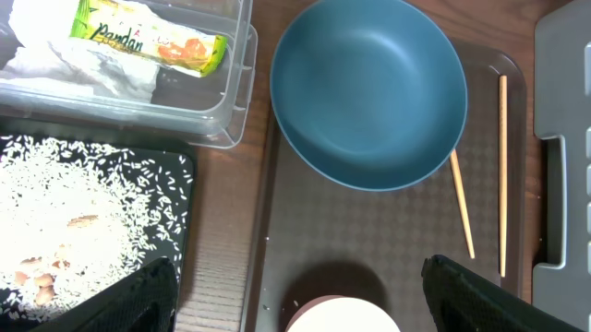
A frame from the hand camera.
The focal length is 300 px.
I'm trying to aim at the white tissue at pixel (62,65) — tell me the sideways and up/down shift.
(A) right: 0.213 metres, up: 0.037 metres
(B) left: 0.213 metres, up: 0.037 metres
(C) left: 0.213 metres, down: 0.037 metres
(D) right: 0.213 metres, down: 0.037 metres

B

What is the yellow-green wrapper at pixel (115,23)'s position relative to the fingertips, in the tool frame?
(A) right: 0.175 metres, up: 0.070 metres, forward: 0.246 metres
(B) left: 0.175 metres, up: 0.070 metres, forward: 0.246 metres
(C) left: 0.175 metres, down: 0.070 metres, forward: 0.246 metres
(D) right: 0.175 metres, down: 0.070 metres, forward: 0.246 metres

B

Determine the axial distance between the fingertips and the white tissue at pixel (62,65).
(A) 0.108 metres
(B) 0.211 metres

B

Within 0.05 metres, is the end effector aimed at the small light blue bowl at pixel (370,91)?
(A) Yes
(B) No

B

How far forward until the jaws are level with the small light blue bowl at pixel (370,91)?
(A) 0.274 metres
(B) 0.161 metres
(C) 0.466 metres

A

